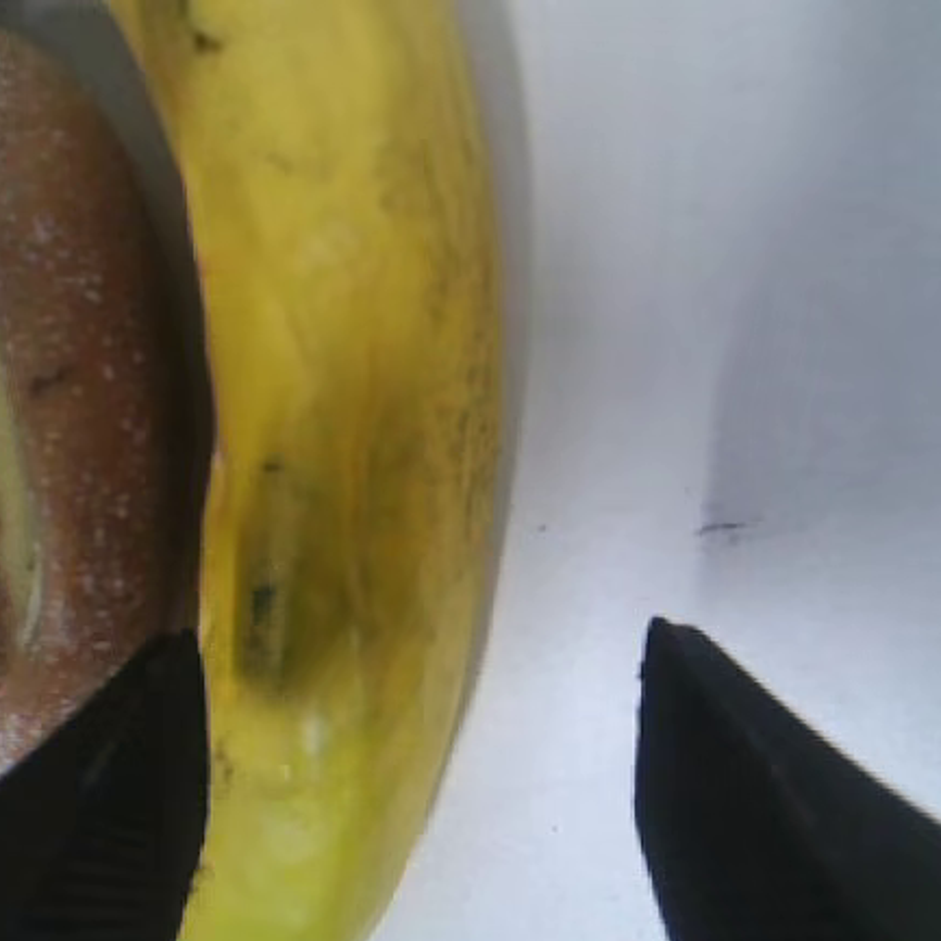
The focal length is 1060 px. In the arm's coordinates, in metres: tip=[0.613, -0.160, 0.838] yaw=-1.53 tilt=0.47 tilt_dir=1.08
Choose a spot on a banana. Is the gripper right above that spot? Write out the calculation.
Banana: at (320, 120)
Going straight down, the gripper lands at: (479, 646)
Error right in the picture ≈ -0.012 m
Error up in the picture ≈ 0.064 m
Picture right, in the arm's axes = (cos(yaw), sin(yaw)) = (cos(-1.53), sin(-1.53)) = (0.041, -0.999)
Picture up, in the arm's axes = (-sin(yaw), cos(yaw)) = (0.999, 0.041)
Move = error right × picture right + error up × picture up = -0.012 × (0.041, -0.999) + 0.064 × (0.999, 0.041) = (0.063, 0.015) m
Goal = tip + move = (0.613, -0.160) + (0.063, 0.015) = (0.676, -0.145) m
Length of the move = √(0.063² + 0.015²) = 0.065 m
Lined up (within 0.02 m)? 0.065 ≥ 0.02, so no
